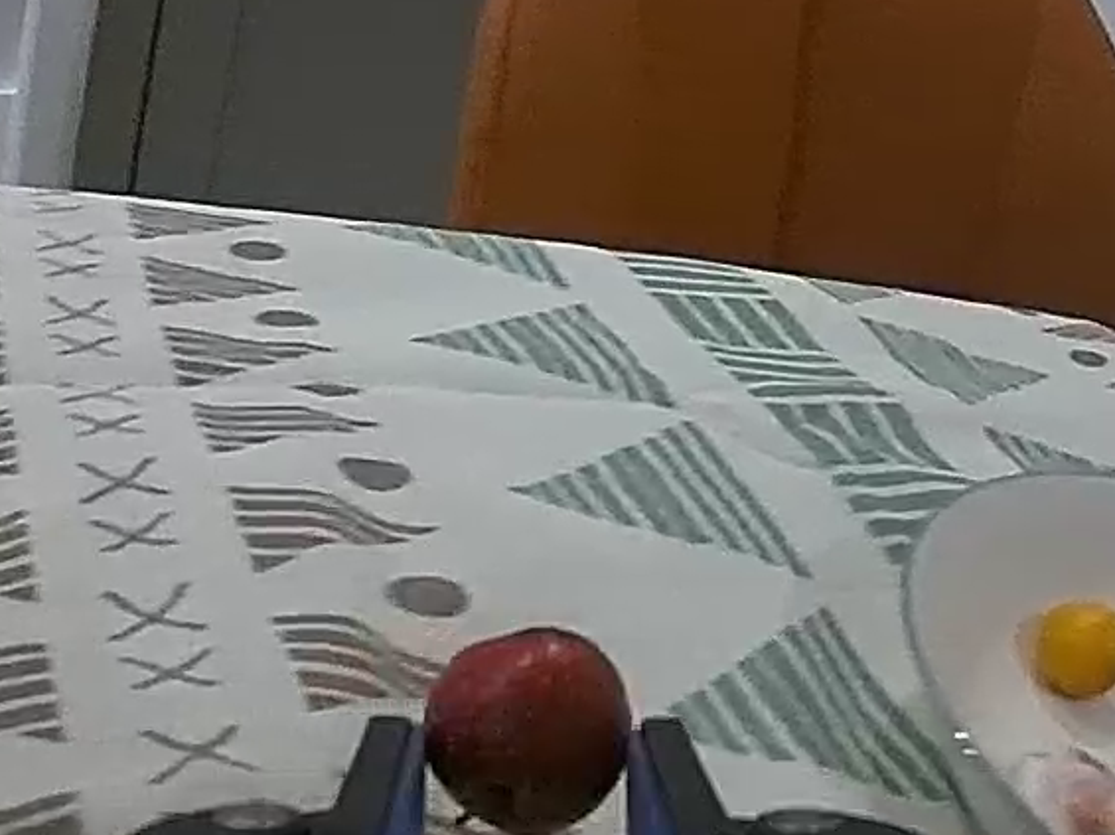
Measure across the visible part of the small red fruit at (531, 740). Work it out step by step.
Physical span ≈ 2.2 cm
Edges: (497, 636), (562, 830)
Span in the image = √((562 − 497)² + (830 − 636)²) = 205 px
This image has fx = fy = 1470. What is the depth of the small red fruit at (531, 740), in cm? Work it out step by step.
Depth = focal length × physical span ÷ span in the image = 1470 × 2.2 ÷ 205 = 15.8 cm
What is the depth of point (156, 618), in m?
0.292
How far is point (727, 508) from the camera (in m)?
0.390
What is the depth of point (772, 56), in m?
0.803
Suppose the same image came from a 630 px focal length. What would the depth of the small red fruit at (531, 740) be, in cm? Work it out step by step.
Depth = focal length × physical span ÷ span in the image = 630 × 2.2 ÷ 205 = 6.8 cm
